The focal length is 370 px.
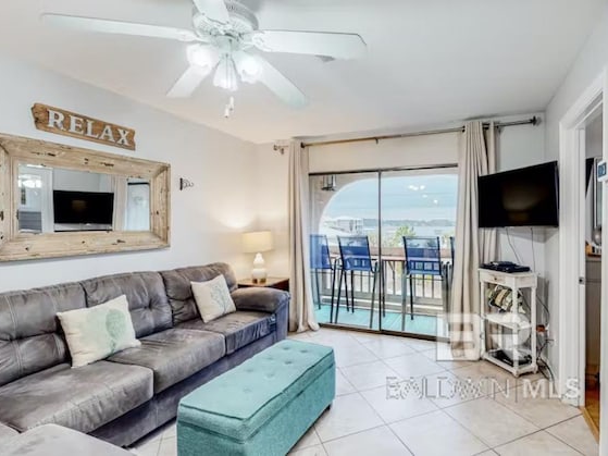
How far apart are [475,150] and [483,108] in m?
0.42

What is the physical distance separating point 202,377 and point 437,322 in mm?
2838

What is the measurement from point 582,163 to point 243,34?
2482 millimetres

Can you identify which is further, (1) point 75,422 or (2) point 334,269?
(2) point 334,269

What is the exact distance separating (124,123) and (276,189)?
2.13 meters

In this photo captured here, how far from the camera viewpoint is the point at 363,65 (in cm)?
252

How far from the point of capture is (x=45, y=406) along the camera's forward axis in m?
1.76

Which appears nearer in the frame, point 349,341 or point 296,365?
point 296,365

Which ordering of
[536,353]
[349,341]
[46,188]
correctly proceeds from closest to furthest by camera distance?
[46,188], [536,353], [349,341]

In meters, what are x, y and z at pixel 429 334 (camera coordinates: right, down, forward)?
(1.42, 1.21, 4.18)

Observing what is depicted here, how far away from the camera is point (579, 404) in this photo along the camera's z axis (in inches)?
103

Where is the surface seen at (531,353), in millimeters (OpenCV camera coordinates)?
(2025, 1115, 3271)

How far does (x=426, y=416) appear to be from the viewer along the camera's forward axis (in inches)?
99.7

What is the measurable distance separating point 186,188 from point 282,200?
1395 millimetres

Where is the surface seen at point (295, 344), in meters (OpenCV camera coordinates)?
(-0.06, 0.85, 2.70)

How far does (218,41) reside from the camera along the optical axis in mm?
1683

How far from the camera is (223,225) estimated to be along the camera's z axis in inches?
172

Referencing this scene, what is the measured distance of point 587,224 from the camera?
137 inches

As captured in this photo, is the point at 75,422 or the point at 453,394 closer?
the point at 75,422

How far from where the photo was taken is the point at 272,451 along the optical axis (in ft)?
6.25

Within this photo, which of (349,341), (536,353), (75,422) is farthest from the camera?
(349,341)

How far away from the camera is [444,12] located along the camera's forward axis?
1878mm

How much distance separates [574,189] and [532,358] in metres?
1.53
